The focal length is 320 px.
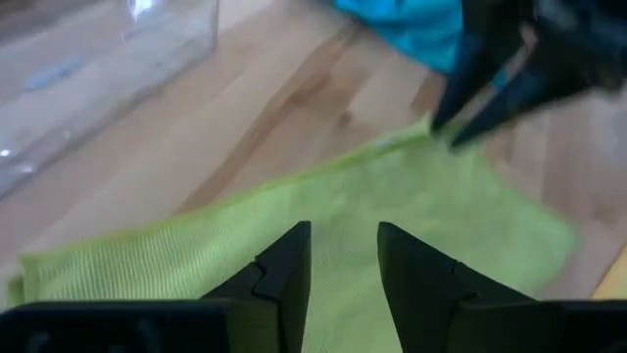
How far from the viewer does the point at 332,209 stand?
0.209 m

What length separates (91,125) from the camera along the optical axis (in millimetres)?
205

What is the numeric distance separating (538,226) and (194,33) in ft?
1.053

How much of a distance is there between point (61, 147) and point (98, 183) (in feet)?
0.119

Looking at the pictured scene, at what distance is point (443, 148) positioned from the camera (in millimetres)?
264

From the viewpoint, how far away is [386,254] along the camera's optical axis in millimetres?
94

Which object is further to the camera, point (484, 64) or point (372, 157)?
point (372, 157)

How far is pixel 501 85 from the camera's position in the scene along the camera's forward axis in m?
0.190

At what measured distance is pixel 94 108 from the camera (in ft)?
0.697

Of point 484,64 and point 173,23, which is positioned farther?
point 173,23

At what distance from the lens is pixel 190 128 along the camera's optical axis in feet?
0.723

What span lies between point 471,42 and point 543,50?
39 millimetres

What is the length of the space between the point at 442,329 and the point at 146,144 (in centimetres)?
20.4

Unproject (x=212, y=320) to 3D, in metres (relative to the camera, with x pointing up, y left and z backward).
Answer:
(-0.015, 0.011, -0.035)

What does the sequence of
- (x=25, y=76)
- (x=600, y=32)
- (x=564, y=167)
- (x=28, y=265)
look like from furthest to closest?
(x=564, y=167), (x=25, y=76), (x=28, y=265), (x=600, y=32)

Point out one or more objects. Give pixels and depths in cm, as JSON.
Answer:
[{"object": "green towel", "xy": [323, 216], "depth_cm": 20.5}]

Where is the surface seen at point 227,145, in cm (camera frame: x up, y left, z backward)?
(2.3, 6.1, -21.9)

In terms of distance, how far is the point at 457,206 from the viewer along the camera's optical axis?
0.767 feet
